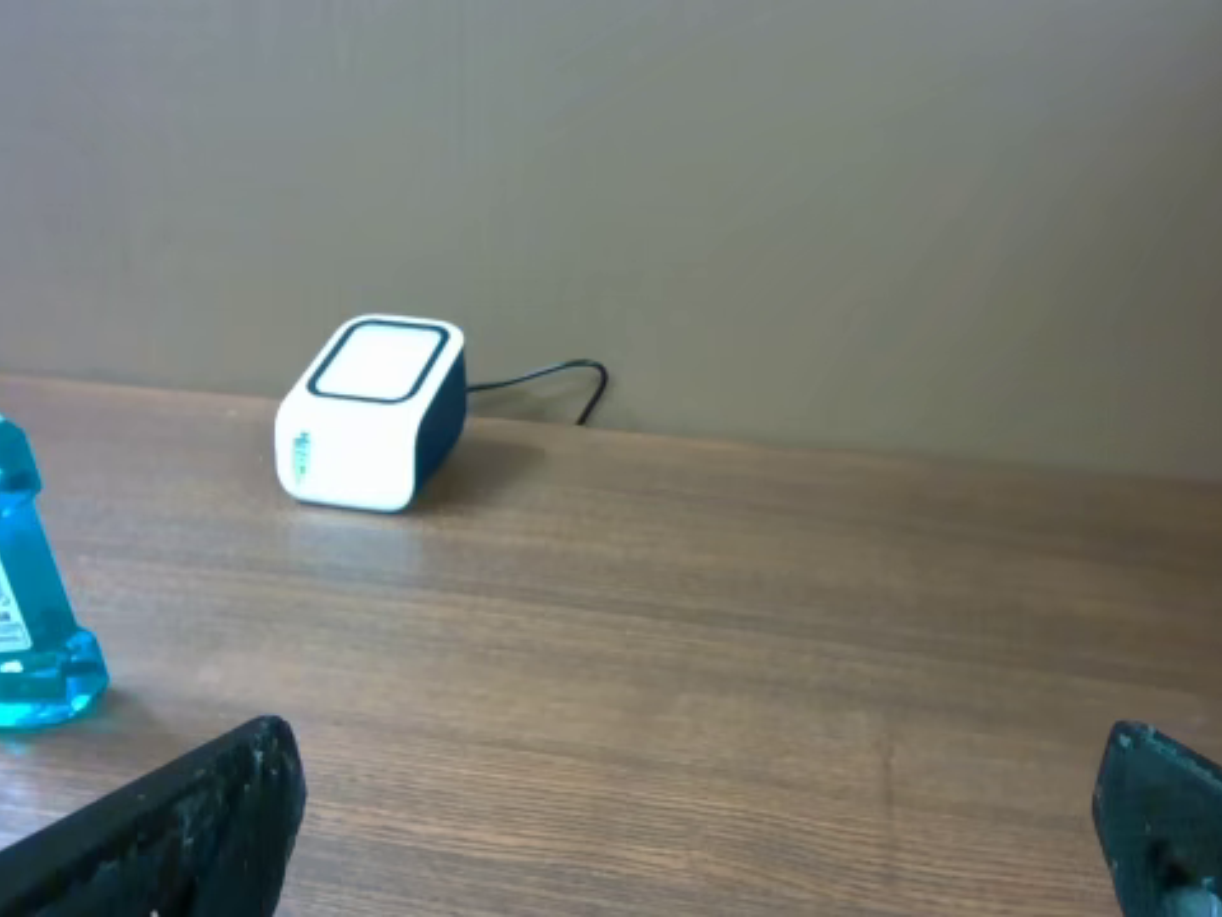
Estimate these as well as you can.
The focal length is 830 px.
The white barcode scanner gets reached by a sideways scan starting at the image centre if the scan goes which way, right or left?
Answer: left
Dragging the white barcode scanner to the left in the image: toward the centre or away from the centre?
Answer: away from the centre
